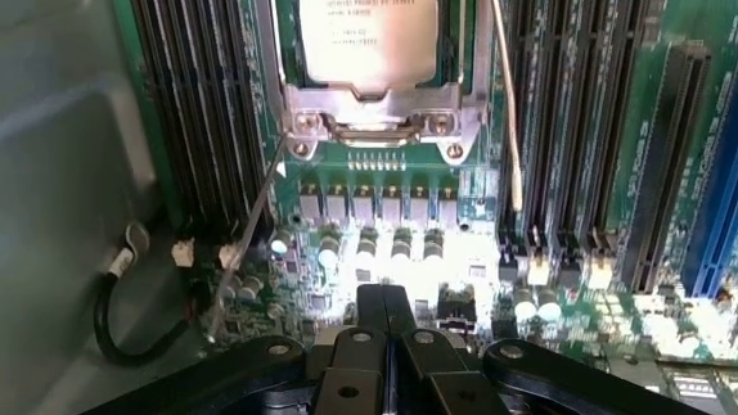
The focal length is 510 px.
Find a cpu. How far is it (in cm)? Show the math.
Position in the image: (369, 19)
Opposite edges: (298, 22), (437, 16)
Size in the image = √((437 - 298)² + (22 - 16)²) = 139 px
Physical size ≈ 4.4 cm
Distance = focal length × physical size / size in the image = 510 × 4.4 / 139 = 16.1 cm
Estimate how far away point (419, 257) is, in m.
0.205
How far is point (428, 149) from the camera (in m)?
0.183
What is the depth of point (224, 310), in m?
0.240
